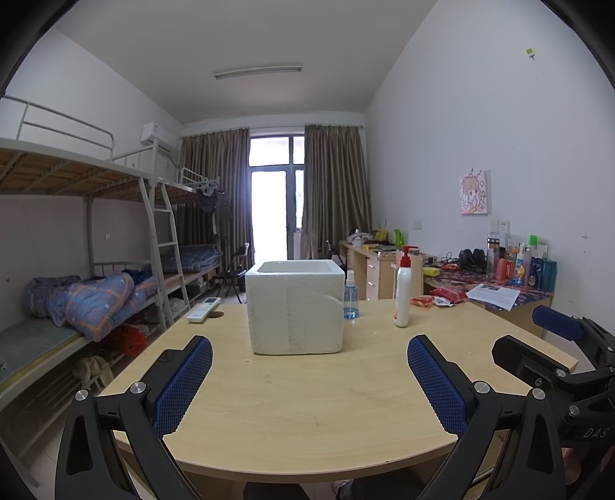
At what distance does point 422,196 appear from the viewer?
6.673 feet

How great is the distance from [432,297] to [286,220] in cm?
346.3

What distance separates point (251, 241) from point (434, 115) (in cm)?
320.1

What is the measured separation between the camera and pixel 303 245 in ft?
12.640

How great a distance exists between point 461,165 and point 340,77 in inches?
91.21

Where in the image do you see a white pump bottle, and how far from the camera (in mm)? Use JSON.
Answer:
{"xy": [403, 293], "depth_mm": 529}

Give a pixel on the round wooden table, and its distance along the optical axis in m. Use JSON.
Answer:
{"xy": [314, 403], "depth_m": 0.296}

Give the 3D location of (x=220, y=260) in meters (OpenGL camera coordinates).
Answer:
(-1.418, 0.109, -3.614)

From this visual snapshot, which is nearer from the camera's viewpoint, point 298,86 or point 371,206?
point 298,86

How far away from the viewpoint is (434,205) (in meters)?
1.835

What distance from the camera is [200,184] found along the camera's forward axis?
2879 millimetres

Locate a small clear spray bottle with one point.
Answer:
(350, 295)

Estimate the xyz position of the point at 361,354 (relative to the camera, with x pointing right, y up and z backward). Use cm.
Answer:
(10.0, -16.7, -42.7)

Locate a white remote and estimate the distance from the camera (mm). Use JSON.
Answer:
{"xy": [203, 309], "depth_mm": 618}

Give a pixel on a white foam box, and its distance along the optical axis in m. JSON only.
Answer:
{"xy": [294, 306], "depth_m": 0.413}

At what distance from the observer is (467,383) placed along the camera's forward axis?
0.220 ft

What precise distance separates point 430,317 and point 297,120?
4.050 m

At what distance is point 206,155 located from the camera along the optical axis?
352.1cm

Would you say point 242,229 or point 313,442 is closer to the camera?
point 313,442

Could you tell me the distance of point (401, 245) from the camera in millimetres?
2576

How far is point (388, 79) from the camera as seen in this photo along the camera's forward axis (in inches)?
90.25

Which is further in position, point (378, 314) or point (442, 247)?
point (442, 247)
